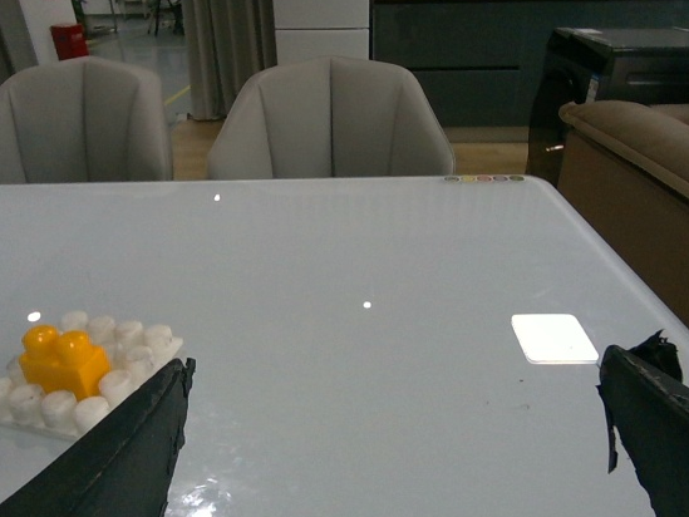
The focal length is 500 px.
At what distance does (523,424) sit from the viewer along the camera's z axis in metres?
0.418

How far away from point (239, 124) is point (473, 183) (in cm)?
46.2

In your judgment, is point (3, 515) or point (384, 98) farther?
point (384, 98)

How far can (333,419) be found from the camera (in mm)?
424

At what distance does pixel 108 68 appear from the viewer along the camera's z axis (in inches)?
40.97

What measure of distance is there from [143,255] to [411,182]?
45.5 cm

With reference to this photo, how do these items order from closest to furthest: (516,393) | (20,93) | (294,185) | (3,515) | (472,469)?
(3,515) < (472,469) < (516,393) < (294,185) < (20,93)

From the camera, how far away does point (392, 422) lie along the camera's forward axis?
0.422 meters

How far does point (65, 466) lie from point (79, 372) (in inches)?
14.88

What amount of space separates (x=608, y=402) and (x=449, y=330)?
432 millimetres

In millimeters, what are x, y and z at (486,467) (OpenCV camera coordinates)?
(108, 159, 384)

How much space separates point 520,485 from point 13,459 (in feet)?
1.274

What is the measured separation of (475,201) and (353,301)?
0.339 meters

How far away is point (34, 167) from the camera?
3.572ft

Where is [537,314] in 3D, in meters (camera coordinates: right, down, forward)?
(0.210, 0.061, 0.548)

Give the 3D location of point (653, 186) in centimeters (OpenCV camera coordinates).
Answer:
(71.8, -16.8, 116.7)

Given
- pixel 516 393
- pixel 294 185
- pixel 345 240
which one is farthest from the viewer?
pixel 294 185

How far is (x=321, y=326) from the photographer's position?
20.95 inches

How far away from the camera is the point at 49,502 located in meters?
0.064

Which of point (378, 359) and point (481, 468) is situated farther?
point (378, 359)

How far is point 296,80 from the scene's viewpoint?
1.000 metres

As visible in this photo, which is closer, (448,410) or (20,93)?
(448,410)

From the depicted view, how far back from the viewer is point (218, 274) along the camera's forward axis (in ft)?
2.044
